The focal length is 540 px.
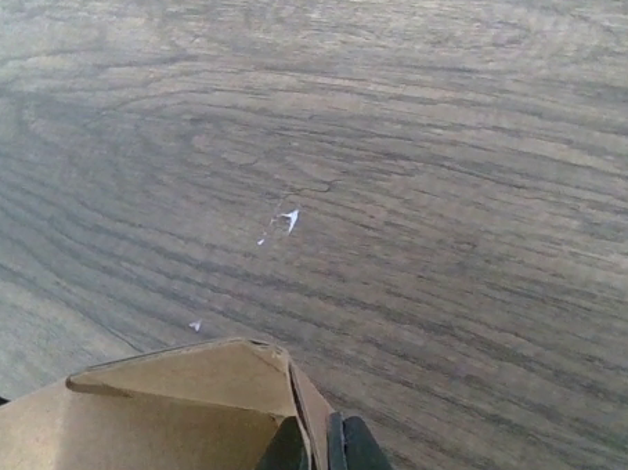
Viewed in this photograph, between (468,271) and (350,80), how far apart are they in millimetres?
117

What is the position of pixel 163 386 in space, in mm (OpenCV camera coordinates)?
(-26, 26, 93)

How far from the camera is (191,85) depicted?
31.2 cm

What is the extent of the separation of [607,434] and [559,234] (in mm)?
70

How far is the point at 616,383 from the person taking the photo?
170mm

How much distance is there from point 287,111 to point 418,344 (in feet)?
0.454

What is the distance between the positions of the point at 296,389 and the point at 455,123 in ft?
0.563

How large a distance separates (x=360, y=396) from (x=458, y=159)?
0.104 metres

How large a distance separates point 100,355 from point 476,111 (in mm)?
205

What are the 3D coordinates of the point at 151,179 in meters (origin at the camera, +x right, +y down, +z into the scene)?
(-0.087, -0.030, 0.291)

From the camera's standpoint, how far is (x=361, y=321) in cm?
21.1

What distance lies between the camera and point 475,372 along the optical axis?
18.7cm

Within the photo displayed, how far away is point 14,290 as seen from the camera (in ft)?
0.967

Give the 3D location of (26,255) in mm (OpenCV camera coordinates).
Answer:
(-163, 11, 304)

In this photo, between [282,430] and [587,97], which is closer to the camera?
[282,430]

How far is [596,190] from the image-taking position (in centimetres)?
19.9

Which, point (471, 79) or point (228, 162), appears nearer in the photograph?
point (471, 79)

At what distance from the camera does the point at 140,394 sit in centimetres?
9.2

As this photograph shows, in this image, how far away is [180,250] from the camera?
10.31 inches

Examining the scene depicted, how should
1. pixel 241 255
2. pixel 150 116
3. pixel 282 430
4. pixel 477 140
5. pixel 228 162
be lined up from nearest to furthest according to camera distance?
pixel 282 430
pixel 477 140
pixel 241 255
pixel 228 162
pixel 150 116

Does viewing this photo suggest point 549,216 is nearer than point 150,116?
Yes

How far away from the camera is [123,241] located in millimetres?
279

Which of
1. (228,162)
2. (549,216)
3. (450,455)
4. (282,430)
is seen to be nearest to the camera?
(282,430)
